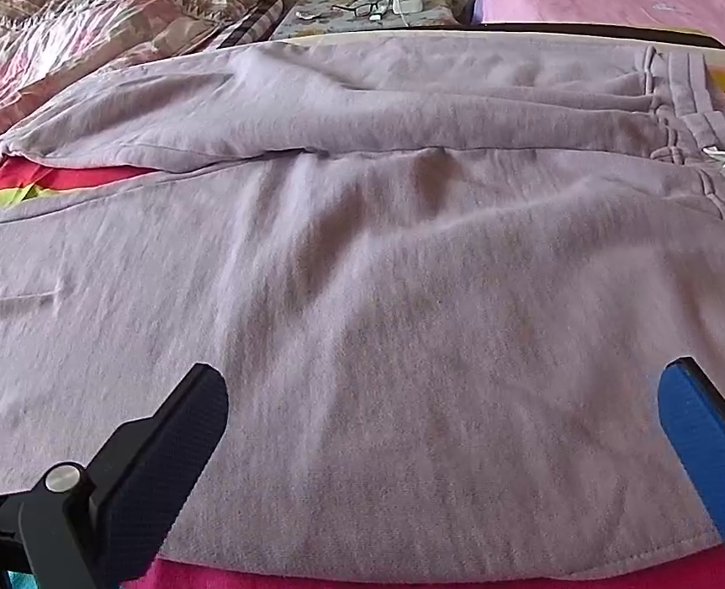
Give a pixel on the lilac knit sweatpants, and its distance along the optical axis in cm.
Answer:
[408,307], 24.5 cm

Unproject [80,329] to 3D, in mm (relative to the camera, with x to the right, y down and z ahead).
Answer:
(-171, 26, 281)

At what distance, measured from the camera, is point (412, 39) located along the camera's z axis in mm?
484

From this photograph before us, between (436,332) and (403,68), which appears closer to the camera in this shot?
(436,332)

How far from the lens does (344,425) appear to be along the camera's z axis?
21.2 centimetres

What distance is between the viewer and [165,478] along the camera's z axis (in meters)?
0.089

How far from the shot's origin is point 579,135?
1.044 ft

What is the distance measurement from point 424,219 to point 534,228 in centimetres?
6.1

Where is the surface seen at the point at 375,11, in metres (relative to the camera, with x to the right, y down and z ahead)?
(0.016, -0.754, 1.249)

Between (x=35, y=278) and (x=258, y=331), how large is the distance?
0.197m

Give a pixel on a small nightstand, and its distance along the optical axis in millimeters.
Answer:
(366, 13), 1260 millimeters

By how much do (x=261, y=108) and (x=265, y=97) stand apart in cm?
4.4

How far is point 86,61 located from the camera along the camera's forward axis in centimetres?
103.2

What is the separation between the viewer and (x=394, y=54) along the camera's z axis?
46.5 centimetres

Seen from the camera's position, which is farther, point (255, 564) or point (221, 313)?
point (221, 313)

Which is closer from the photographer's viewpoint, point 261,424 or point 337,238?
point 261,424

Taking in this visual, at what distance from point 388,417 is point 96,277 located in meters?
0.215

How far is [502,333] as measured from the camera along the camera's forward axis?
0.228 meters

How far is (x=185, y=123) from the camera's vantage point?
0.406 meters
